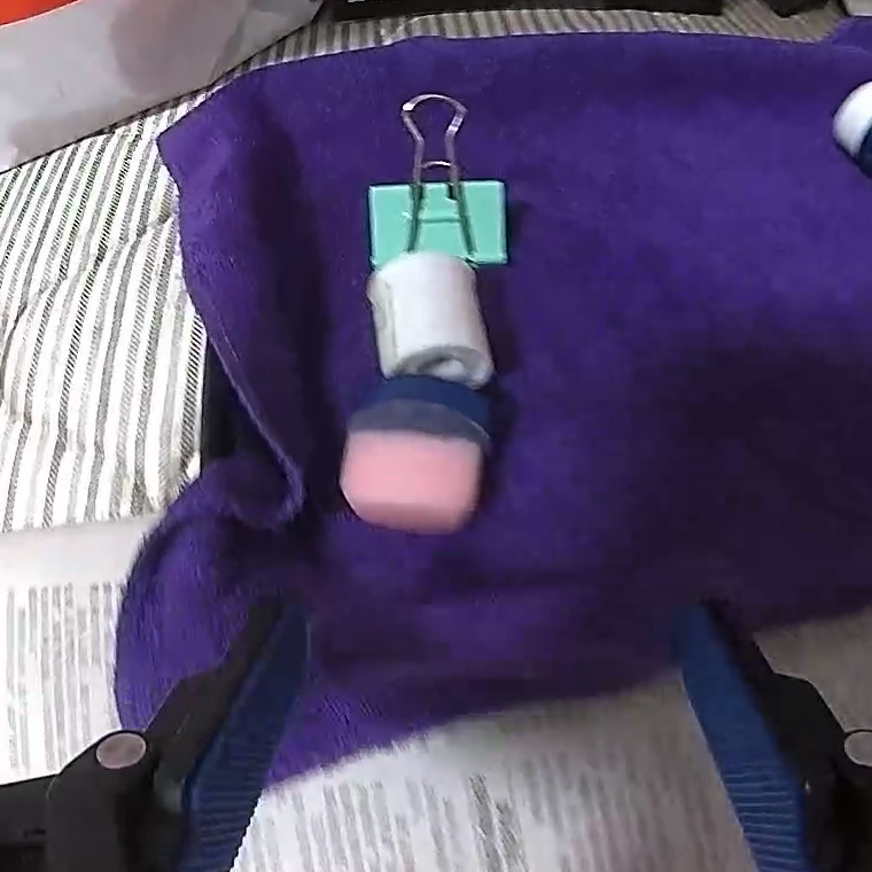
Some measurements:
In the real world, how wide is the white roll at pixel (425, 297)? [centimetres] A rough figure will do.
Looks like 3 cm.
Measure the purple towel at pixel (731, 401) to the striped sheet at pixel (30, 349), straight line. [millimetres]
approx 236 mm
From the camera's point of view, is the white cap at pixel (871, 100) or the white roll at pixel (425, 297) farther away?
The white cap, by depth.
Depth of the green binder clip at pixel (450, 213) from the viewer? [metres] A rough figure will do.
The camera is 0.21 m from the green binder clip at pixel (450, 213).
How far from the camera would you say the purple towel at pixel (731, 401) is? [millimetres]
199 mm or so.
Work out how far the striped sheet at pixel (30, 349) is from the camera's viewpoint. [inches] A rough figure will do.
8 in, roughly.
